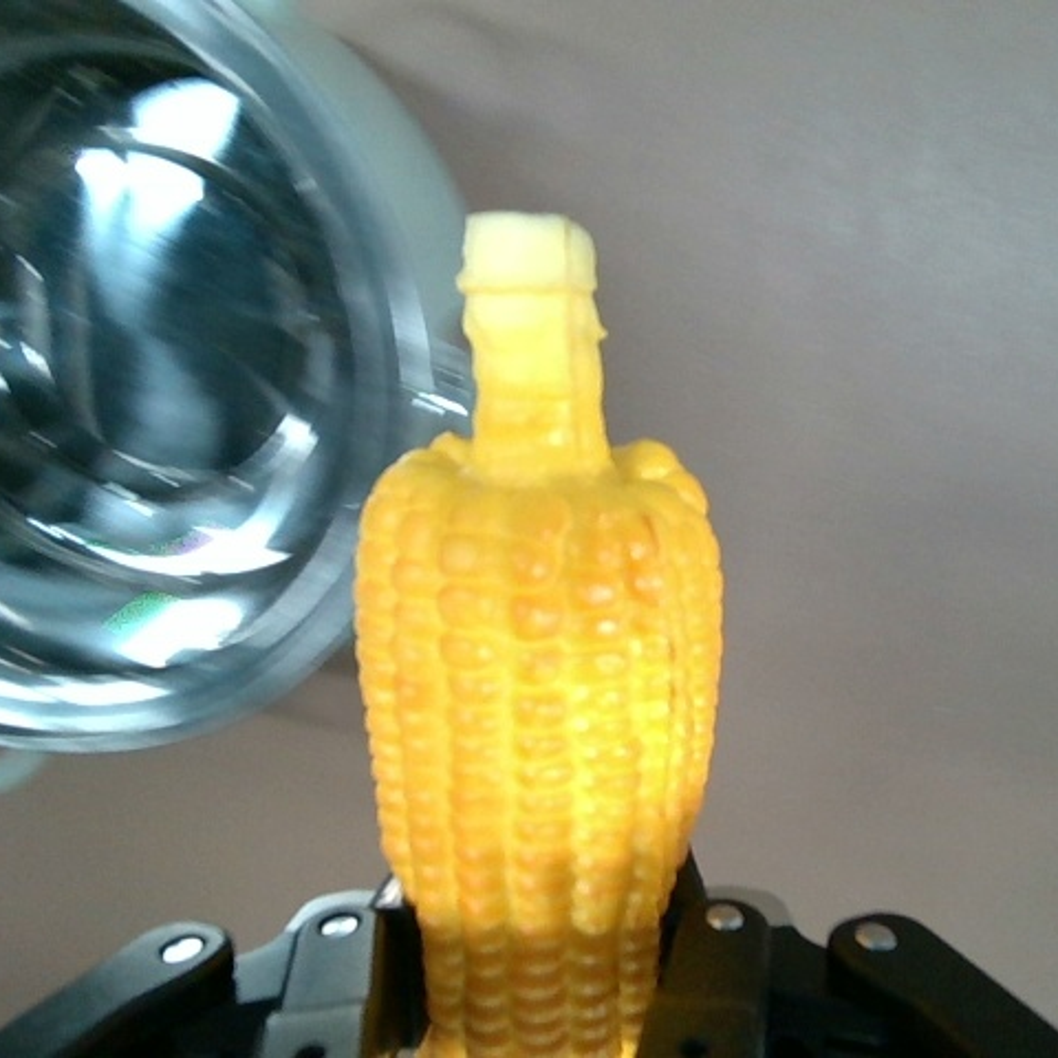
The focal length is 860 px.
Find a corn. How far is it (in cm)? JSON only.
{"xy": [538, 728], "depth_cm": 10.8}
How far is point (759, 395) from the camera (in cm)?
36.3
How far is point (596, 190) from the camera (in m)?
0.336
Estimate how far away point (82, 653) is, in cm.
29.9
